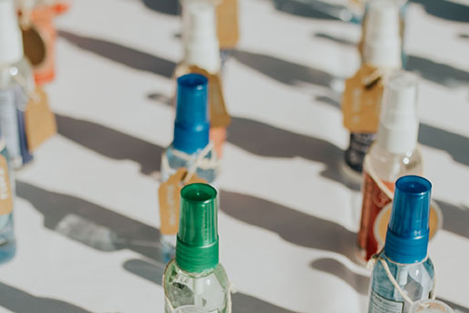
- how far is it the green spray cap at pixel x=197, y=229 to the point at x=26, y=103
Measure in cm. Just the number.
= 29.6
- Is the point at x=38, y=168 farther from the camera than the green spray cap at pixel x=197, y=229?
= yes
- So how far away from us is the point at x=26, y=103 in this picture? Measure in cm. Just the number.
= 120.5
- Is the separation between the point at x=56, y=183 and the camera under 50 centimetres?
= no
